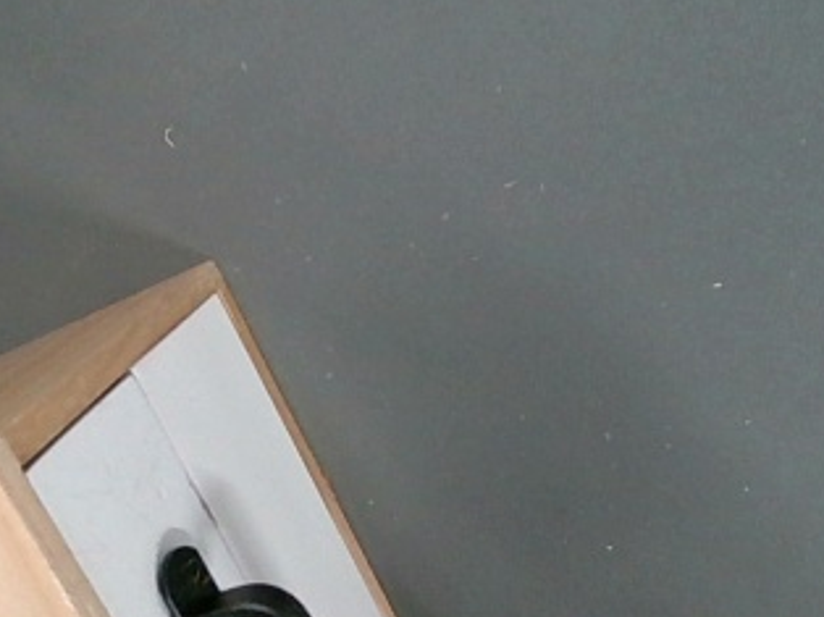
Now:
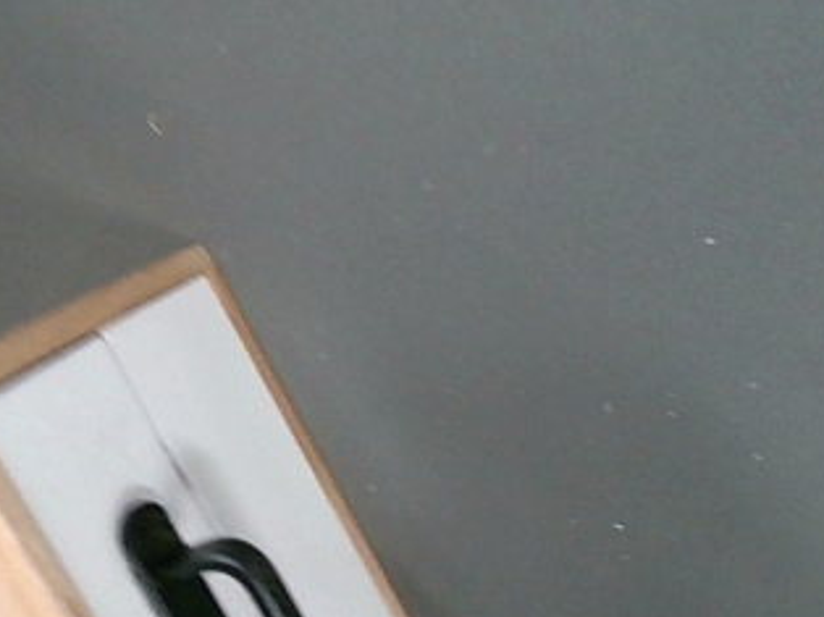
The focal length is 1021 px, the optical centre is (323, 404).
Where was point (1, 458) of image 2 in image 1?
[55, 521]
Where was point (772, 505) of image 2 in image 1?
[757, 532]
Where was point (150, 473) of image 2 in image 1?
[182, 514]
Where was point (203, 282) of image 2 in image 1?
[216, 303]
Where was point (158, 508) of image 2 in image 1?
[193, 551]
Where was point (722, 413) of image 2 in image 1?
[716, 446]
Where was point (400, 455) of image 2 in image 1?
[401, 473]
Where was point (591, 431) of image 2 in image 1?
[589, 458]
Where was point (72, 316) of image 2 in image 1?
[105, 357]
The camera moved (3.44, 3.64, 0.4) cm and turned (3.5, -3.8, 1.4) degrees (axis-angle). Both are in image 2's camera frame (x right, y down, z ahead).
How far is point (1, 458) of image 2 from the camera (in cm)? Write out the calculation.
Match in image 1: (55, 521)
Lens distortion: small
Corrected for the turn = (55, 521) rotated by (-3.5, 3.8, -1.4) degrees = (128, 588)
Parallax in y = 588 - 458 = 130 px
Pixels from centre = 588 - 404 = 184 px
Depth = (focal length * move down - pixels from centre * move ahead) / parallax = (1021 * 3.64 - 184 * 0.4) / 130 = (3716.44 - 73.6) / 130 = 3642.84 / 130 = 28.0 cm
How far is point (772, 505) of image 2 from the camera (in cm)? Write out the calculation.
Match in image 1: (757, 532)
Lens distortion: small
Corrected for the turn = (757, 532) rotated by (-3.5, 3.8, -1.4) degrees = (848, 589)
Parallax in y = 589 - 505 = 84 px
Pixels from centre = 589 - 404 = 185 px
Depth = (focal length * move down - pixels from centre * move ahead) / parallax = (1021 * 3.64 - 185 * 0.4) / 84 = (3716.44 - 74) / 84 = 3642.44 / 84 = 43.4 cm
